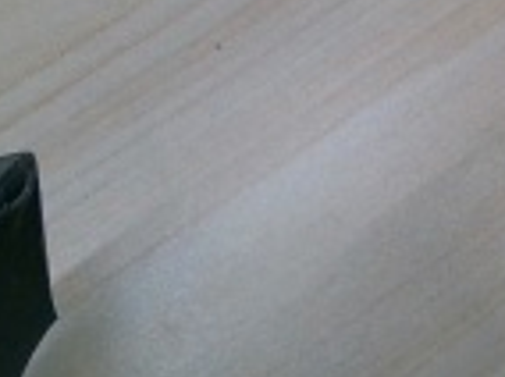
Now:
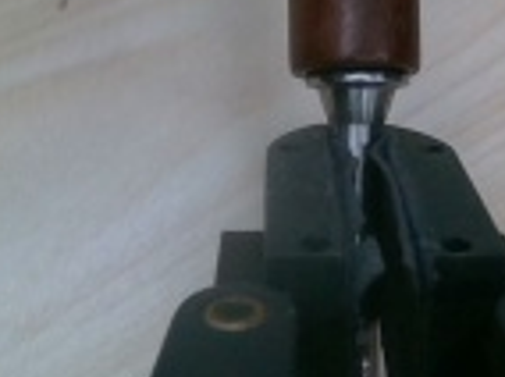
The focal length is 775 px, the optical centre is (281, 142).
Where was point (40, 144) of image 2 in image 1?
out of view
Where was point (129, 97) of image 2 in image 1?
out of view
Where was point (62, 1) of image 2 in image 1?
out of view
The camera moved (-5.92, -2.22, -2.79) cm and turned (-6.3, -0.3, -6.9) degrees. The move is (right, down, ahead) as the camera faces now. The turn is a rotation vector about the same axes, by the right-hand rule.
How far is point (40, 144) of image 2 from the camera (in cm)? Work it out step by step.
Match in image 1: out of view, so can't triangulate
Depth ~ 14.6 cm
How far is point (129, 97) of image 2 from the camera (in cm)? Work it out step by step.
Match in image 1: out of view, so can't triangulate
Depth ~ 15.0 cm
